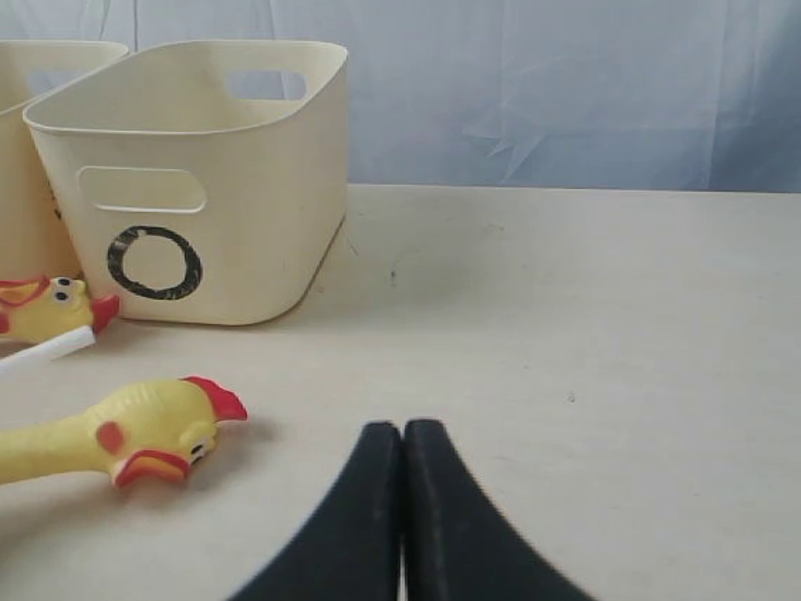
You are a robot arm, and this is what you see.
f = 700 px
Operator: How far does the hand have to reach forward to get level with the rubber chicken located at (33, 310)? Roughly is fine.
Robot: 31 centimeters forward.
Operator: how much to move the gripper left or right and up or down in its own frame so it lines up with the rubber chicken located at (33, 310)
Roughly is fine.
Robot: Shift 23 centimeters left and 10 centimeters down.
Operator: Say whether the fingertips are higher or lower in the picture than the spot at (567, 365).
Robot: In the picture, the fingertips appear lower than the spot at (567, 365).
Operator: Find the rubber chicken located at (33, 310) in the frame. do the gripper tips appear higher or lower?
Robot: The gripper tips are lower in the frame.
